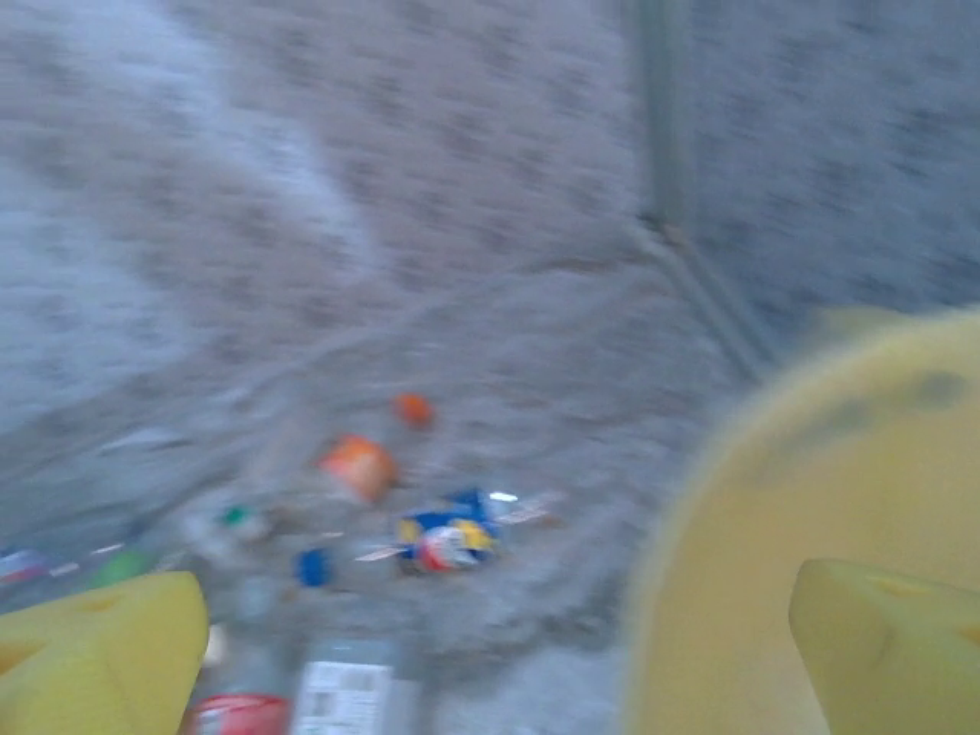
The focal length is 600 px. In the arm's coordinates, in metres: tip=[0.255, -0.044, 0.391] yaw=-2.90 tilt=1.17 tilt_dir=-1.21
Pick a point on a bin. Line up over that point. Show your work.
Bin: pixel (812, 506)
Where the gripper would land: below the image
Offset right in the image ~ 0.086 m
Offset up in the image ~ 0.074 m
Image right, in the arm's axes = (cos(yaw), sin(yaw)) = (cos(-2.90), sin(-2.90)) = (-0.971, -0.239)
Image up, in the arm's axes = (-sin(yaw), cos(yaw)) = (0.239, -0.971)
Move = offset right * image right + offset up * image up = 0.086 * (-0.971, -0.239) + 0.074 * (0.239, -0.971) = (-0.066, -0.092) m
Goal = tip + move = (0.255, -0.044) + (-0.066, -0.092) = (0.189, -0.136) m
Distance to move = sqrt((-0.066)**2 + (-0.092)**2) = 0.113 m
Lined up already (within 0.02 m)? 0.113 >= 0.02, so no
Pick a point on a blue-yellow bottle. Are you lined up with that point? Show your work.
Blue-yellow bottle: pixel (452, 539)
Where the gripper would land: below the image
Offset right in the image ~ -0.124 m
Offset up in the image ~ 0.166 m
Image right, in the arm's axes = (cos(yaw), sin(yaw)) = (cos(-2.90), sin(-2.90)) = (-0.971, -0.239)
Image up, in the arm's axes = (-sin(yaw), cos(yaw)) = (0.239, -0.971)
Move = offset right * image right + offset up * image up = -0.124 * (-0.971, -0.239) + 0.166 * (0.239, -0.971) = (0.160, -0.132) m
Goal = tip + move = (0.255, -0.044) + (0.160, -0.132) = (0.415, -0.176) m
Distance to move = sqrt(0.160**2 + (-0.132)**2) = 0.207 m
Lined up (within 0.02 m)? 0.207 >= 0.02, so no
